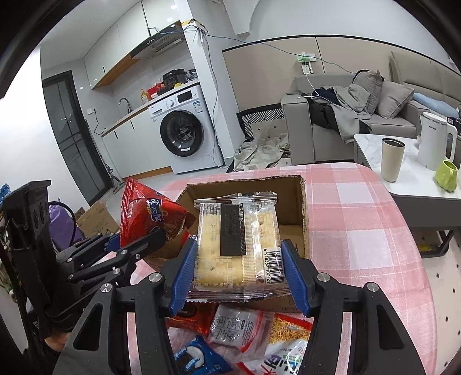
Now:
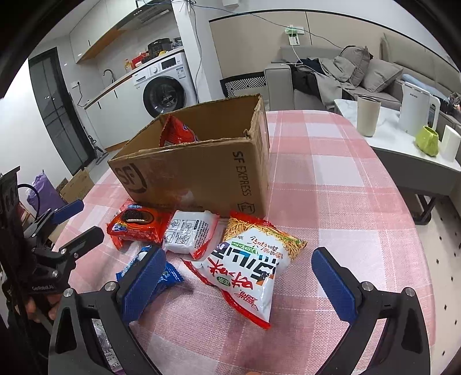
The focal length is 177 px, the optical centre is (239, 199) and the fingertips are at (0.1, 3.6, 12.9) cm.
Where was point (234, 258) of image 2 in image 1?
[285, 368]
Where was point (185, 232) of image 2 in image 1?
[232, 331]
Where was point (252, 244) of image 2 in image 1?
[299, 354]
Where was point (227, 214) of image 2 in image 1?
[270, 310]
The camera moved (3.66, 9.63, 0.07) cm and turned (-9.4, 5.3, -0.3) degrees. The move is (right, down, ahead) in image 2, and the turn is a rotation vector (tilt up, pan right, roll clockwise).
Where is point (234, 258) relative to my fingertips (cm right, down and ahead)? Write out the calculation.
Same point in image 1: (285, 368)
Lens distortion: too large to triangulate
Depth by eye ≈ 13.6 cm
Right of the camera ≈ -0.3 cm
Down from the camera ≈ 4.7 cm
From the fingertips = (right, down, depth) − fingertips = (-0.3, 4.7, 13.6) − (0.1, 3.6, 12.9) = (-0.4, 1.1, 0.7) cm
Between the fingers? maybe
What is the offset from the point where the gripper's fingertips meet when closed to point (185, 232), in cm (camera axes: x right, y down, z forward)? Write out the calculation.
Same point in image 1: (232, 331)
Lens distortion: too large to triangulate
Depth by eye ≈ 20.4 cm
Right of the camera ≈ -6.5 cm
Down from the camera ≈ 4.0 cm
From the fingertips = (right, down, depth) − fingertips = (-6.5, 4.0, 20.4) − (0.1, 3.6, 12.9) = (-6.6, 0.4, 7.5) cm
Between the fingers? no
